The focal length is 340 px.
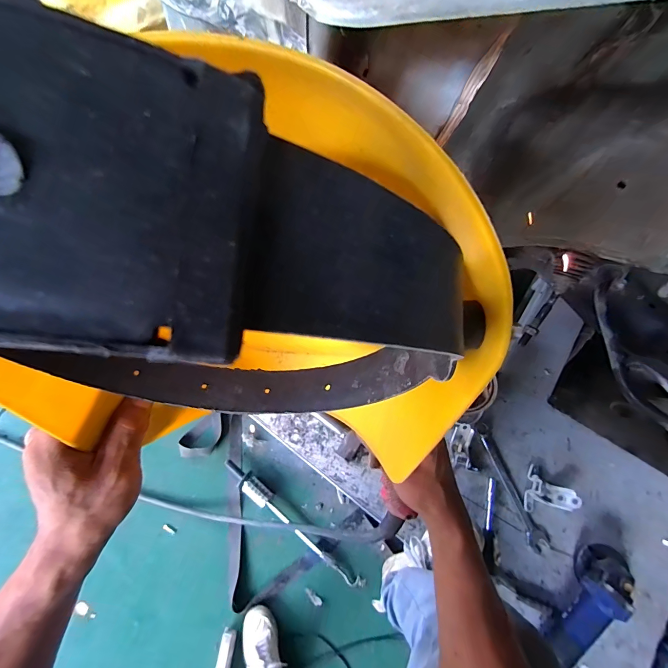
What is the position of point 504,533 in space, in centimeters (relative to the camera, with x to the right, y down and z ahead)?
(38.7, 45.3, 76.6)

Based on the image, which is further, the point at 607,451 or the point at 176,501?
the point at 176,501

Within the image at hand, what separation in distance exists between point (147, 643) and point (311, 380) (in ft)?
4.87

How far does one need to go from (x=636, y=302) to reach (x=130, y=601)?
173.0cm

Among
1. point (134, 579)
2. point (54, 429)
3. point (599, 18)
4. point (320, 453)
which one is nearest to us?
point (54, 429)

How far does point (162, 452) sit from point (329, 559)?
2.412ft

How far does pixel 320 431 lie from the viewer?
2.850 feet

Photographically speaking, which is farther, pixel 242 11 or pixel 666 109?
pixel 666 109

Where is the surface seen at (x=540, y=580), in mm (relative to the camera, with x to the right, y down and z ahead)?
(445, 532, 727)

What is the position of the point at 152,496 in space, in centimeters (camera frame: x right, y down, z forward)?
(-68.9, 61.5, 128.0)

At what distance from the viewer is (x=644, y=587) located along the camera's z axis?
72.4 cm

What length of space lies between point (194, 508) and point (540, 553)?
1139mm

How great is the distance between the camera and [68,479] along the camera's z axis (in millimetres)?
218

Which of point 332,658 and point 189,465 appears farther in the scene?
point 189,465

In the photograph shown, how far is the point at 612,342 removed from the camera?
59.9 centimetres

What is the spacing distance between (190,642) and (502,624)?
49.88 inches

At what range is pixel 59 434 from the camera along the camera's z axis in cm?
21.0

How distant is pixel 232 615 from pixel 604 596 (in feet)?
3.49

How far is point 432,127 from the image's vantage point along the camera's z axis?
0.919ft

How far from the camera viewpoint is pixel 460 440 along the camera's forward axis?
32.96 inches

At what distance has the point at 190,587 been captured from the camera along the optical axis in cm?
117.7

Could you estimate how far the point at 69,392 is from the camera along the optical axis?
0.702ft

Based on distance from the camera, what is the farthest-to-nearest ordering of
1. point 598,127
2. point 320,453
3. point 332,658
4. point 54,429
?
1. point 332,658
2. point 320,453
3. point 598,127
4. point 54,429
